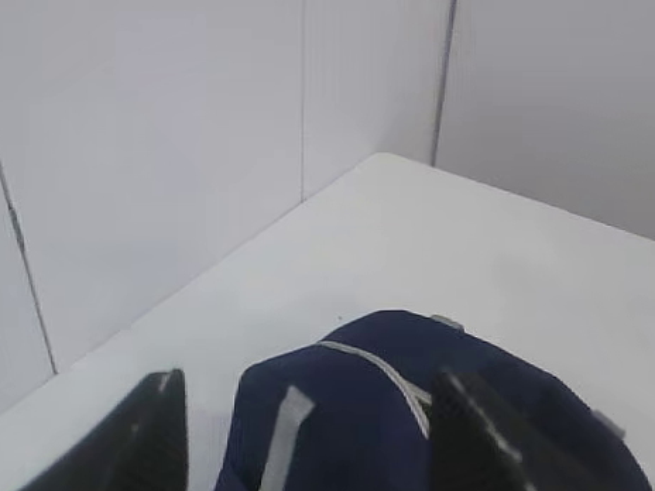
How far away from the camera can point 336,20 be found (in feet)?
2.726

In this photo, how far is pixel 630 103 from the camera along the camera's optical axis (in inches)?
38.66

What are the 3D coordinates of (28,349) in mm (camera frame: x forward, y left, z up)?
(627, 272, -95)

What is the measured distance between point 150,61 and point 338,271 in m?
0.333

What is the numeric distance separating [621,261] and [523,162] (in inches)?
11.75

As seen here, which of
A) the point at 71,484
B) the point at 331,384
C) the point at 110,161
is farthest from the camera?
the point at 110,161

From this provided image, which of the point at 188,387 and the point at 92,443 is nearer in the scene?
the point at 92,443

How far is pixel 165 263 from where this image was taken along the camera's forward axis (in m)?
0.741

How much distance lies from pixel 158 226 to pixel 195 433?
216 millimetres

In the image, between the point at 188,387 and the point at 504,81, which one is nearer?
the point at 188,387

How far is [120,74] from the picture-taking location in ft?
1.938

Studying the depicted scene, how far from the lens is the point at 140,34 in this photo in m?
0.593

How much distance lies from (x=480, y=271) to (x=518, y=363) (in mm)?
414

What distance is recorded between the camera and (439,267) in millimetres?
841

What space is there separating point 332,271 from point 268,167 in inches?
5.82

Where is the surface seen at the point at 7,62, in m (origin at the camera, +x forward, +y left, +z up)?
(0.501, 0.234, 0.134)

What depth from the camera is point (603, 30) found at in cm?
95.4

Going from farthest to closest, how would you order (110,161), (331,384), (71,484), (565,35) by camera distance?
(565,35) → (110,161) → (331,384) → (71,484)

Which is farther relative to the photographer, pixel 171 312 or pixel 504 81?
pixel 504 81

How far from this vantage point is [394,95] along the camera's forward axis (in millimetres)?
1032

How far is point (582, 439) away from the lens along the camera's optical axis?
0.400 meters

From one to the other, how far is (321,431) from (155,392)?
0.890 feet

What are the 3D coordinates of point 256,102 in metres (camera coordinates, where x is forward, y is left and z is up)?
(0.764, 0.079, 0.159)
